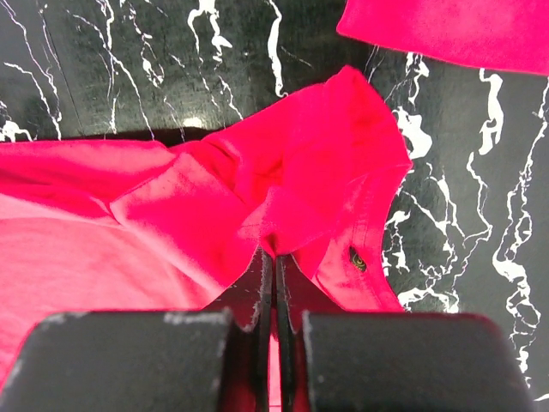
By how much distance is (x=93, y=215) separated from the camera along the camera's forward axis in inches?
11.01

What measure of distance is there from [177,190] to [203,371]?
0.229 meters

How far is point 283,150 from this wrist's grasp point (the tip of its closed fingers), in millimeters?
102

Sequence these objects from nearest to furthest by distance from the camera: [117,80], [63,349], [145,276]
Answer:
1. [63,349]
2. [117,80]
3. [145,276]

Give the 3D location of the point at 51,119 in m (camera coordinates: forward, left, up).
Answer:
(0.266, 0.181, 0.072)

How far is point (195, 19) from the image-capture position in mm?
224

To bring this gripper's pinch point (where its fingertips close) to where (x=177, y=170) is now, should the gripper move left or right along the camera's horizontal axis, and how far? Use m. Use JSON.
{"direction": "left", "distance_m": 0.072}

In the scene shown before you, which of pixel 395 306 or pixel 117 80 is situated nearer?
pixel 117 80

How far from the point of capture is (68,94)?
25.6cm

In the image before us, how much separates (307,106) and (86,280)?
0.271 m

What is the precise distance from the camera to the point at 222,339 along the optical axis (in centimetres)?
3.6

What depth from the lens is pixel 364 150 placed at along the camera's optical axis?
23.3 centimetres

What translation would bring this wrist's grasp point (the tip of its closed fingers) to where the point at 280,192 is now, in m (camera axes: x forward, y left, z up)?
(0.000, -0.003, 0.027)

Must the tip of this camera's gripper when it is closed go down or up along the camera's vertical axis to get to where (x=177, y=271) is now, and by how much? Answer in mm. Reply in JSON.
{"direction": "down", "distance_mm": 37}

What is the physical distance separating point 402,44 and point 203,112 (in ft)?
0.463

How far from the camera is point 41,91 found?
0.257 metres

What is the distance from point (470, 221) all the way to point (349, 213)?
0.094 m

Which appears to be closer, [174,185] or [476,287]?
[174,185]

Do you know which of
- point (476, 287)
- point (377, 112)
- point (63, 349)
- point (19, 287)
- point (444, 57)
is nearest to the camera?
point (63, 349)

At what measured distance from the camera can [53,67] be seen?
24.8 cm

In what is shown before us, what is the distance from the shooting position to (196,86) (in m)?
0.242

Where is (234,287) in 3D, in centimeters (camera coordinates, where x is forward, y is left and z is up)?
(9.7, 1.3, -2.3)

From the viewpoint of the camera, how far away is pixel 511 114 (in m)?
0.224

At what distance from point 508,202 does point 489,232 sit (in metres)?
0.027

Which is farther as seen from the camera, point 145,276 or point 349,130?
point 145,276

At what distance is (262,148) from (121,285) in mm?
202

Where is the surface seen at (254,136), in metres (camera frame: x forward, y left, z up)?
(0.236, 0.017, 0.051)
